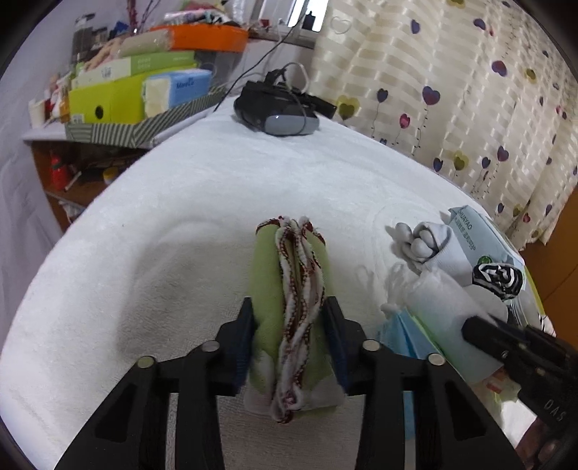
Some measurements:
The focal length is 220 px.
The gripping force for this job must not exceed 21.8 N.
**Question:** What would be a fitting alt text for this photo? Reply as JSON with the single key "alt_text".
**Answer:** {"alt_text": "Dark gripper jaws on either side of a green cloth with patterned trim on a white surface, with assorted items around the edges"}

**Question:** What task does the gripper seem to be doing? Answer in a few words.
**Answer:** Picking up a green cloth

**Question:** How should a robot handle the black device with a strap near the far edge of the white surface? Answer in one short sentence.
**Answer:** Grip its body gently and keep the strap from snagging.

**Question:** Camera-to-folded green towel at pixel (267, 275) range? [mm] Return JSON.
**Answer:** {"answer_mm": 110}

**Question:** From point (239, 286), how far is point (168, 403)? [mm] Return JSON.
**Answer:** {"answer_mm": 90}

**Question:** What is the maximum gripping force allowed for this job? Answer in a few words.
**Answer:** 21.8 N

